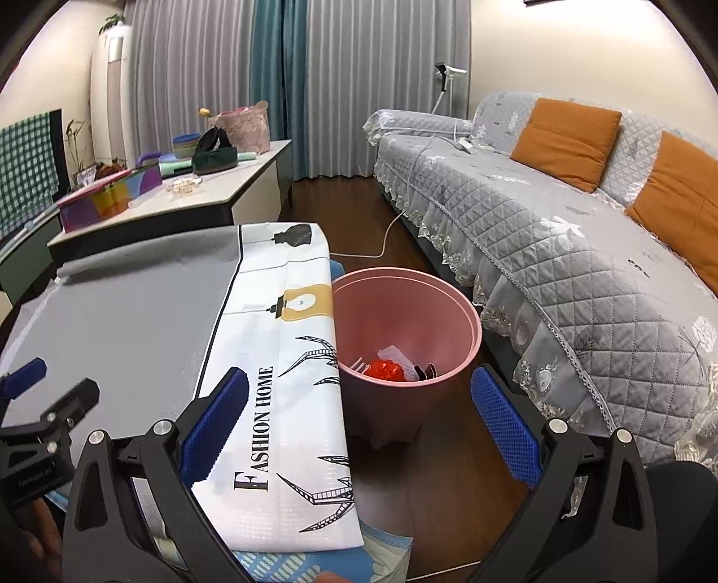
The point at <221, 89> vs the red crumpled wrapper, which is nearer the lens? Write "missing" for anything that's not in the picture.
red crumpled wrapper

i need the depth for the point at <391, 150>
[inches] Leave out the unit.
49

Give the pixel coordinates of a grey covered sofa. Write "missing" for anything that's not in the picture.
<561, 215>

What distance separates the pink trash bin from the camera? [inches] Leave out the unit. Write "missing" for anything that's not in the picture.
19

